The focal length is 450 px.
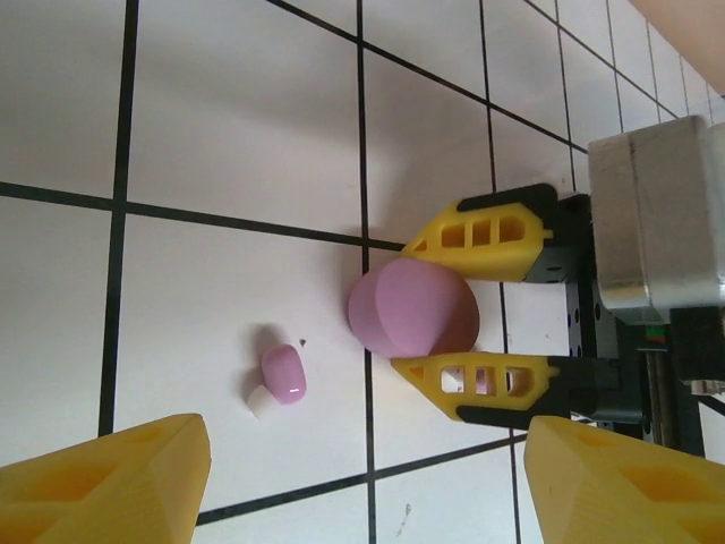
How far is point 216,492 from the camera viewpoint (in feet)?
0.488

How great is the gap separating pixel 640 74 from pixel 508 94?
0.856ft

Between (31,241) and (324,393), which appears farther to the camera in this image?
(324,393)

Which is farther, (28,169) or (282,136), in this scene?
(282,136)

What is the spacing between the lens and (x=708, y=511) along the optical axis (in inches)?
2.23

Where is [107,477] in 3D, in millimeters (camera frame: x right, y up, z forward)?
(-37, -29, 64)

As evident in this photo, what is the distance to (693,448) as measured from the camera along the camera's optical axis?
0.142m

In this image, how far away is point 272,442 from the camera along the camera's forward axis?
0.163m

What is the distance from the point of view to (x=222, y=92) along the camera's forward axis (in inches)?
6.67

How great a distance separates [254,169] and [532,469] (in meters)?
0.139

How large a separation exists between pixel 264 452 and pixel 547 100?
0.304 metres

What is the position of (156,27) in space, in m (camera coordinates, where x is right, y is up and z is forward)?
(-0.072, 0.087, 0.157)

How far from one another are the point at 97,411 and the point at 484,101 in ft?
0.843

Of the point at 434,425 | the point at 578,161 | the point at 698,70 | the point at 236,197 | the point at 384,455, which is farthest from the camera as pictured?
the point at 698,70

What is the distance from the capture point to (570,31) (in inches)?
14.35

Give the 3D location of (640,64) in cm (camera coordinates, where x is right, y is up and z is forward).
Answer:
(28.8, 21.6, 45.6)

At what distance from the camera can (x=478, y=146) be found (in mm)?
265

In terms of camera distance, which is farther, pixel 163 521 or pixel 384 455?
pixel 384 455

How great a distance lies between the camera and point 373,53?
0.221m

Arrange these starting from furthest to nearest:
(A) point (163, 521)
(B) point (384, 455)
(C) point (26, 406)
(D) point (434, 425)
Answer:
1. (D) point (434, 425)
2. (B) point (384, 455)
3. (C) point (26, 406)
4. (A) point (163, 521)

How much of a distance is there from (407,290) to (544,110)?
219 millimetres

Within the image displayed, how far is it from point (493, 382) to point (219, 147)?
13.3cm

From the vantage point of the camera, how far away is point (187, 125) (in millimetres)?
159
